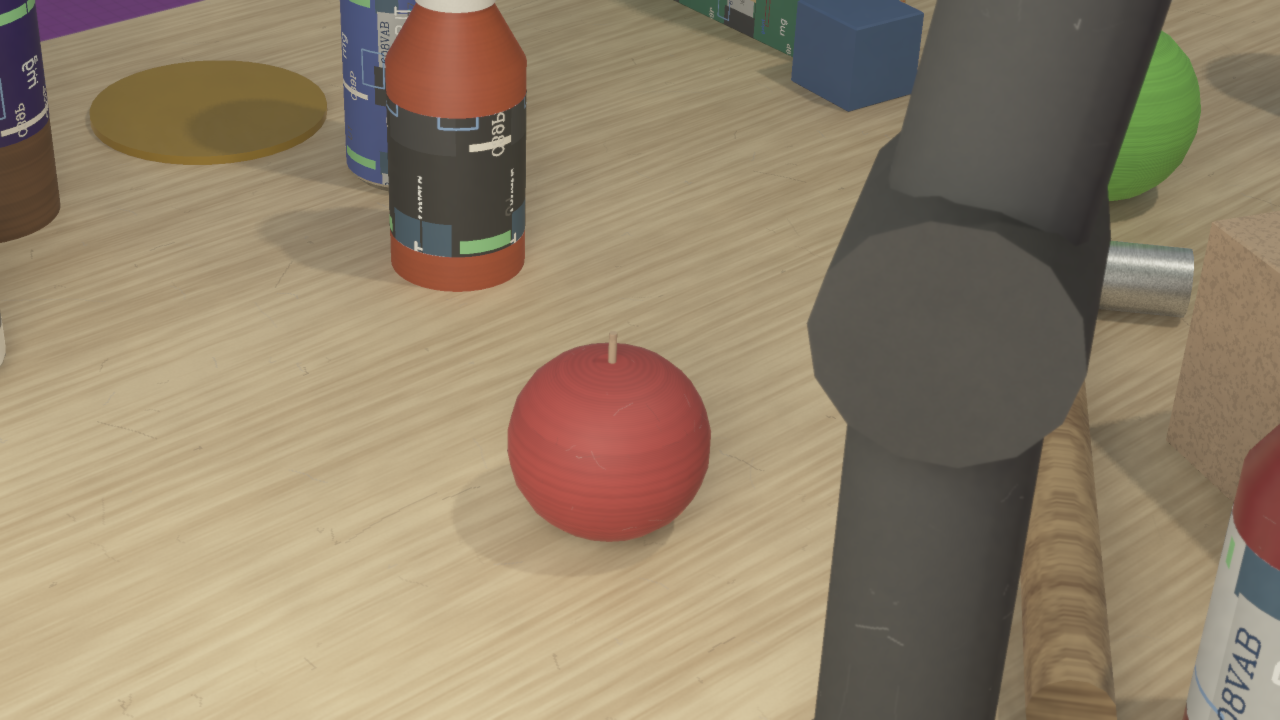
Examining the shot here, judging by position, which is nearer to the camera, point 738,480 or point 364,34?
point 738,480

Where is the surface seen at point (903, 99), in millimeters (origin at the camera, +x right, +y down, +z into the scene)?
(124, -122, 935)

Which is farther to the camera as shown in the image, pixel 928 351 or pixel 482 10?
pixel 482 10

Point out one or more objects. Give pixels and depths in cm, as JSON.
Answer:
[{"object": "block", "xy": [856, 50], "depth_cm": 90.3}]

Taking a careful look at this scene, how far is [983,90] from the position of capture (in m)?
0.370

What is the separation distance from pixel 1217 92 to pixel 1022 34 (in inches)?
24.94

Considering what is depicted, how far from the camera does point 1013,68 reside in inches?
14.39

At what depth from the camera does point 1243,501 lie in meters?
0.507

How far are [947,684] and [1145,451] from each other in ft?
0.881

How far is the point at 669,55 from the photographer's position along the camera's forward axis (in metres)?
0.969

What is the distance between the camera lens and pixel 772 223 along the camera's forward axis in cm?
82.1

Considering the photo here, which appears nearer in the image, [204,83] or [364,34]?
[364,34]

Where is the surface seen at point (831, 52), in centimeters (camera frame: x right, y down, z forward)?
(8.8, -14.1, 91.6)

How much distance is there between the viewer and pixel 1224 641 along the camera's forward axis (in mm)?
521

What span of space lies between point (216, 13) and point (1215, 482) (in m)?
0.559

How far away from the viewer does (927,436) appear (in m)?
0.399

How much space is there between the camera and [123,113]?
878mm

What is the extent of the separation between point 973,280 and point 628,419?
22.9cm
